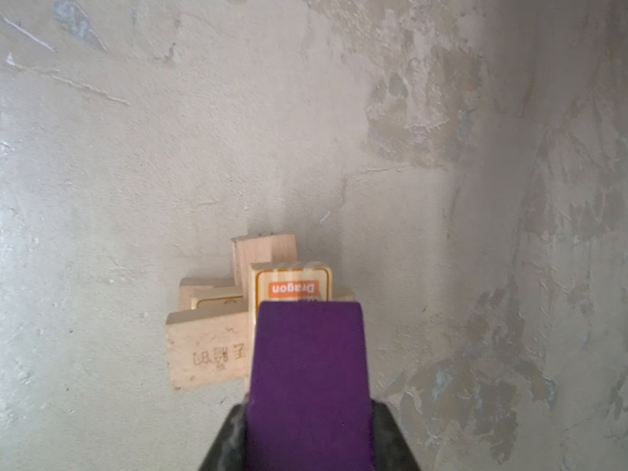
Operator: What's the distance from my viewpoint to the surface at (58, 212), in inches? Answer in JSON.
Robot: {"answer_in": 7.1}
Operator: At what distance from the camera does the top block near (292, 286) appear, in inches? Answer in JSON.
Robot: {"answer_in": 5.0}
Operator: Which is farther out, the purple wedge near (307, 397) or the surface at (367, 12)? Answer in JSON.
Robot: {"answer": "surface at (367, 12)"}
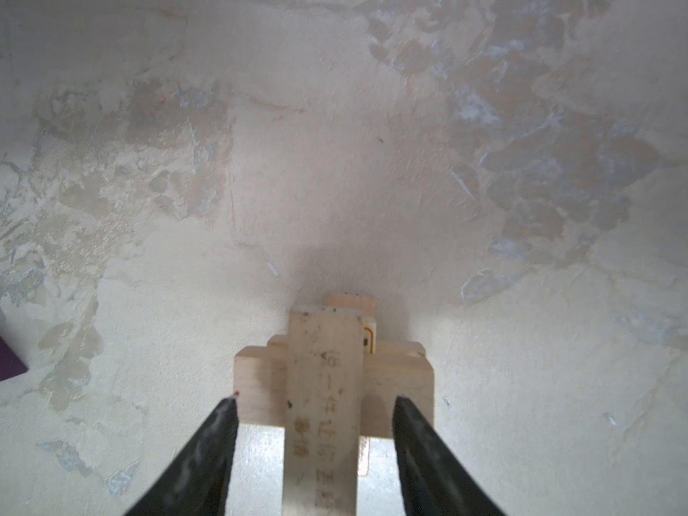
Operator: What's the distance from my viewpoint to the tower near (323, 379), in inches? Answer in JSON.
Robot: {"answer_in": 3.7}
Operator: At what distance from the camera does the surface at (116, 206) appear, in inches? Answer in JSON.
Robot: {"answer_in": 6.8}
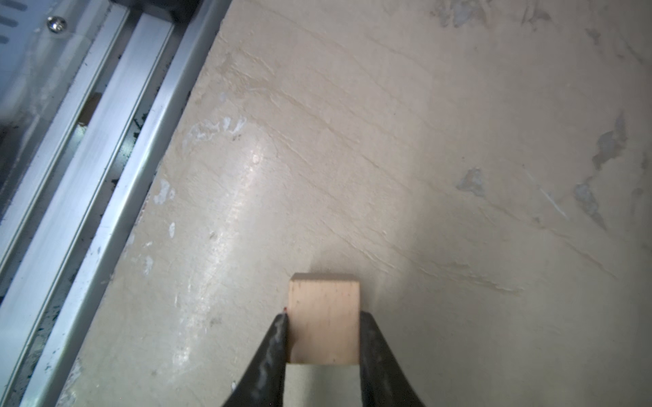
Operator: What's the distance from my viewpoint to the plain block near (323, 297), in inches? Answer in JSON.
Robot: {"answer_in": 3.6}
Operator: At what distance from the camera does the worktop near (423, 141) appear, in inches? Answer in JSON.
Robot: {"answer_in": 5.5}
